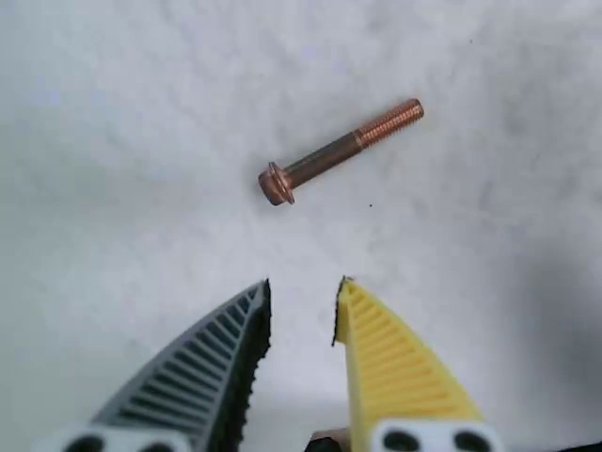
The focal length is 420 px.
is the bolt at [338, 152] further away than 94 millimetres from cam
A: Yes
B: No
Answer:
A
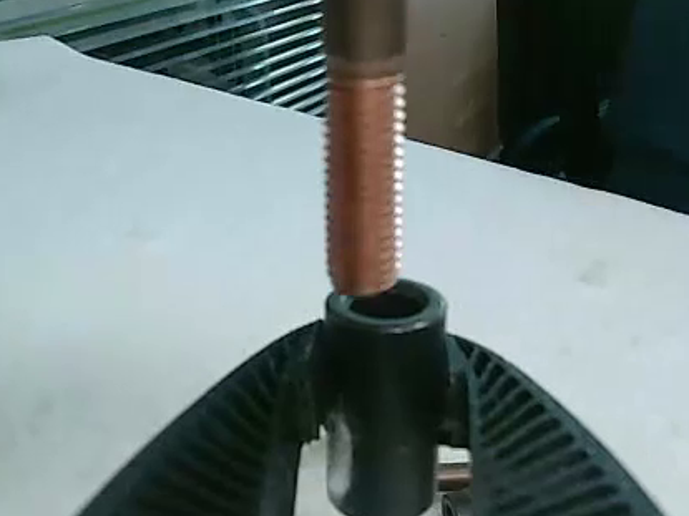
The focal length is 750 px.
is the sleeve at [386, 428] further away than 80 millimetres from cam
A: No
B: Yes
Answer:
B
